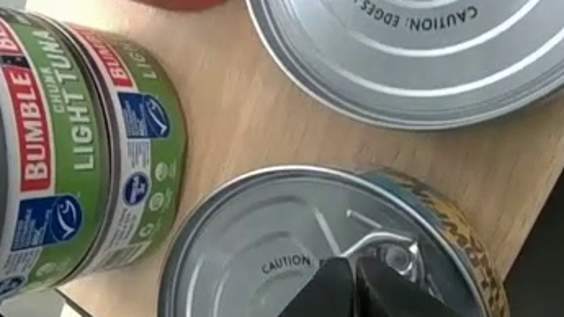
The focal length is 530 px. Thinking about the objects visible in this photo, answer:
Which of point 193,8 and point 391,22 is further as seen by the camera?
point 193,8

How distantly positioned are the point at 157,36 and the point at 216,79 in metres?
0.027

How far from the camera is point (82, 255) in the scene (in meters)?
0.149

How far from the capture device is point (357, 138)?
0.147 metres

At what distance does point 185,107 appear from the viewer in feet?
0.571

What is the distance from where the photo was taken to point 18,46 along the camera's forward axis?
131 millimetres

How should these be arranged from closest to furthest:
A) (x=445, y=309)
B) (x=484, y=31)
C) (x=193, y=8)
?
(x=445, y=309) < (x=484, y=31) < (x=193, y=8)

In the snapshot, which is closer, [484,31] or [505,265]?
[484,31]

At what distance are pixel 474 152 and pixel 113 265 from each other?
11.4 cm

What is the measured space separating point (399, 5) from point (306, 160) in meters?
0.059

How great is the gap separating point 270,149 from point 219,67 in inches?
1.20

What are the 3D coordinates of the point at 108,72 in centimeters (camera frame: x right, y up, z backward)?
(-4.8, 2.4, -15.1)

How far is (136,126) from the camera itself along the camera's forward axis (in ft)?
0.500

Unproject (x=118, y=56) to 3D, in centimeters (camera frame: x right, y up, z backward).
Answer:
(-4.8, 3.0, -16.0)

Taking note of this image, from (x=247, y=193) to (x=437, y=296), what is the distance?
1.93 inches

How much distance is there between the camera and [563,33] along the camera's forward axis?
9.1cm

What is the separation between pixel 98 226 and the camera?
14.6 centimetres

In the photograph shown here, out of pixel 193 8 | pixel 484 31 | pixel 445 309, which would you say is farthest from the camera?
pixel 193 8

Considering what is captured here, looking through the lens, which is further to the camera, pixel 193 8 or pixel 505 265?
pixel 193 8

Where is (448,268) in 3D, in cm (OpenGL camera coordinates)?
(3.5, -2.3, -10.8)

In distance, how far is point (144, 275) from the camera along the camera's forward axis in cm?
18.6

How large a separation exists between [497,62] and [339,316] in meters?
0.055

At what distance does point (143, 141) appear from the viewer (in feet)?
0.504
